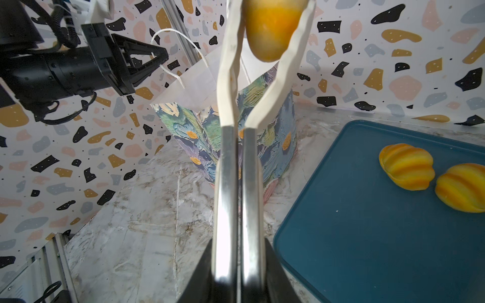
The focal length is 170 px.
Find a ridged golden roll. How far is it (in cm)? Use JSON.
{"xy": [406, 162], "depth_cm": 29.9}
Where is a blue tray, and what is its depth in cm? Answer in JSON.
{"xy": [371, 241], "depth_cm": 28.1}
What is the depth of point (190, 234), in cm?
39.5
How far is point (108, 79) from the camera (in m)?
0.250
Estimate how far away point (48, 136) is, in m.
0.475
